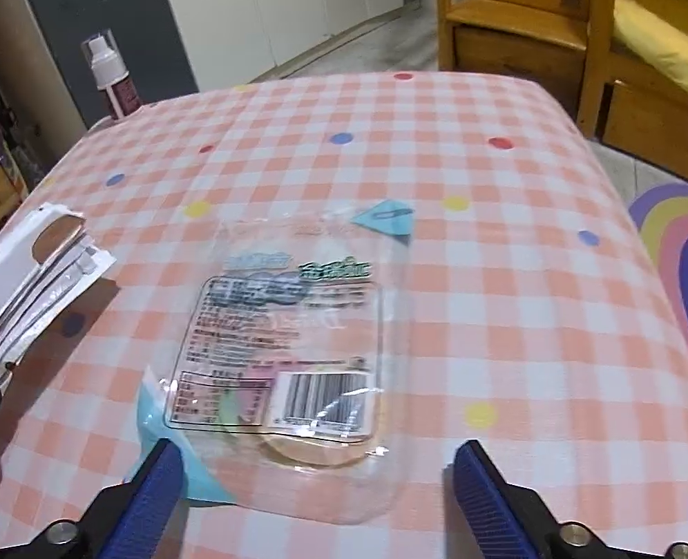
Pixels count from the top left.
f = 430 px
1. Tell me how far into the scene the light blue scrap at (201, 480) sits, measured from the camera. Answer in cm. No need to be exact. Number only.
12
2. Next, the distance between the light blue scrap at (201, 480) and the spot at (532, 362). Answer in cm. No need to be exact. Number only.
12
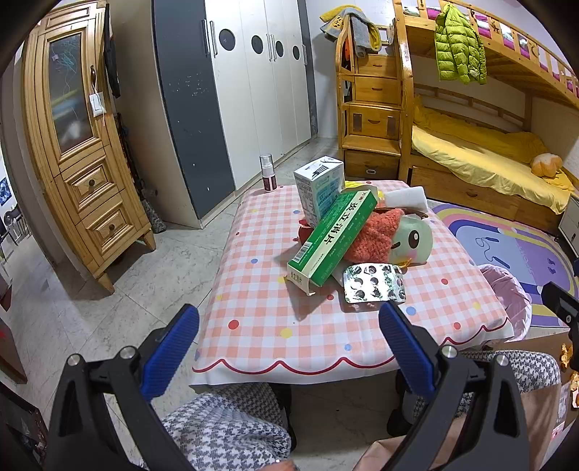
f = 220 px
3. Tell me how far into the scene the small spray bottle at (267, 174) sits, measured from the camera. Answer in cm. No need to be exact. Number only.
55
4. Next, the distance between the white foam block at (405, 197) and the white carton at (318, 188). Answer in cm. No need to be exact. Number only.
14
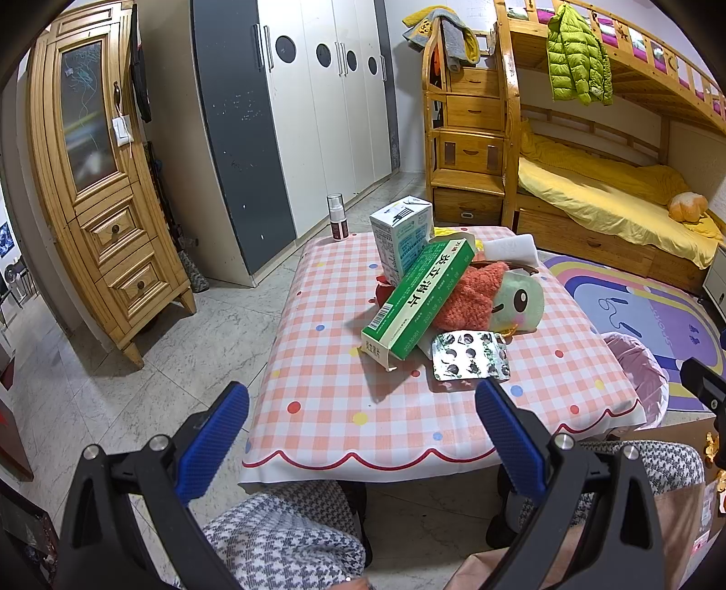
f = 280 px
5. Tell me how far into the scene the green plush toy at (517, 302) sits, measured from the camera. Answer in cm. No need to be exact. Number only.
31
6. Next, the distance between the checked table at (344, 409) and the orange knit cloth at (472, 296). Answer in cm. No need to be exact. Number only.
18
